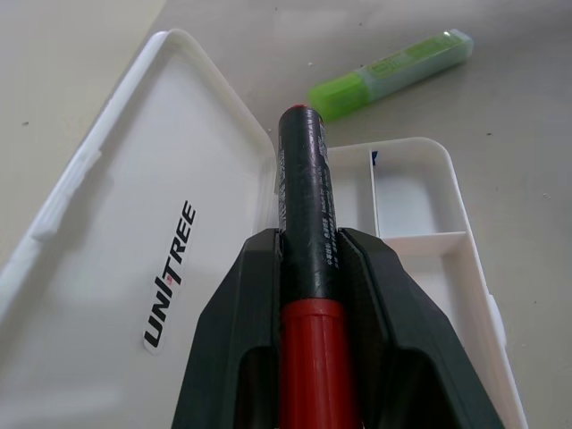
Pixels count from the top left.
The depth offset of pixel <210, 239> relative to pixel <296, 213> is 0.055 metres.
Pixel <63, 305> lies at roughly 0.092 metres from the camera.
In the comparison between pixel <234, 159> and pixel <176, 314>, the closer to the camera is pixel <176, 314>.
